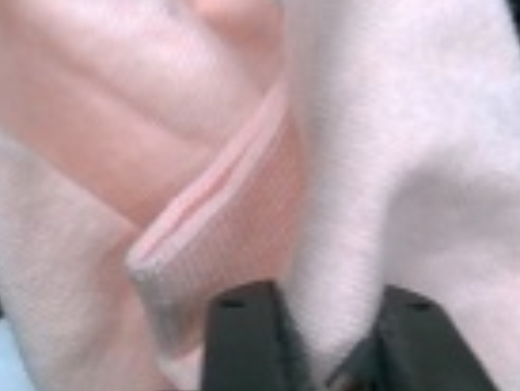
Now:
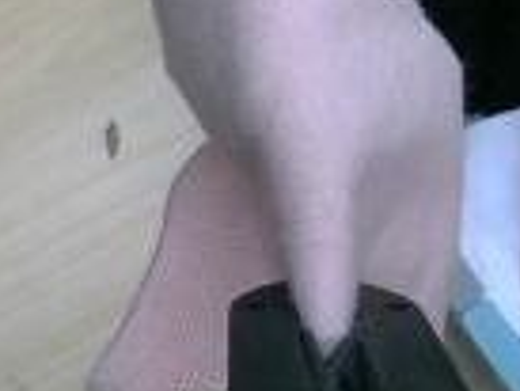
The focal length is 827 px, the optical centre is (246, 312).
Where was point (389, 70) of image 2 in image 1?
moved
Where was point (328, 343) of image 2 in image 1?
moved
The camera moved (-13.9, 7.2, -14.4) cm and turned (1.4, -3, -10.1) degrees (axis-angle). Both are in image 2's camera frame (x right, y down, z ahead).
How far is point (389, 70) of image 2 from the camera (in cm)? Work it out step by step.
Same point in image 1: it moved, so can't triangulate
Depth by eye ≈ 12.1 cm
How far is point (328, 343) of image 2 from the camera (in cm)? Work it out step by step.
Same point in image 1: it moved, so can't triangulate
Depth by eye ≈ 11.4 cm
